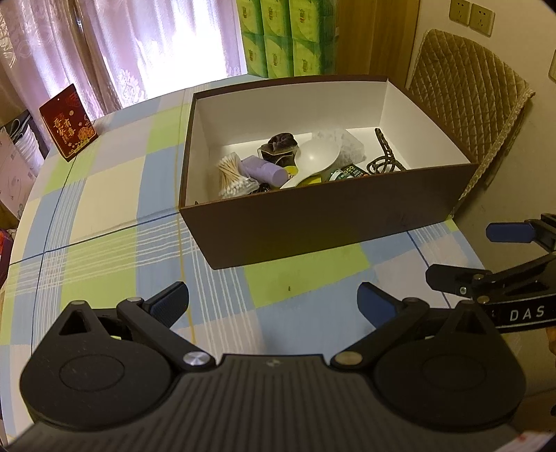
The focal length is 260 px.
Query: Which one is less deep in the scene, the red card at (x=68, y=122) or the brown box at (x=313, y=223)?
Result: Closer: the brown box
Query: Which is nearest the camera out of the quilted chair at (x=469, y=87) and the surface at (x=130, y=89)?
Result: The quilted chair at (x=469, y=87) is closer to the camera.
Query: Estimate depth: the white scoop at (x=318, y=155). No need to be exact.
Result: Approximately 0.38 metres.
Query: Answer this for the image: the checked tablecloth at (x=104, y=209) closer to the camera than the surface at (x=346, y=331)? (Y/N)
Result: N
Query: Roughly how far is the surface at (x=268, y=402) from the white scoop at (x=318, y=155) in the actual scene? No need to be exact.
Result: It comes to 0.37 metres.
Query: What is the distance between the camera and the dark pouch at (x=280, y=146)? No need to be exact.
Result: 0.37 metres from the camera.
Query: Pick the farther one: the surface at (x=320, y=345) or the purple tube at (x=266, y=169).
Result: The farther one is the purple tube at (x=266, y=169).
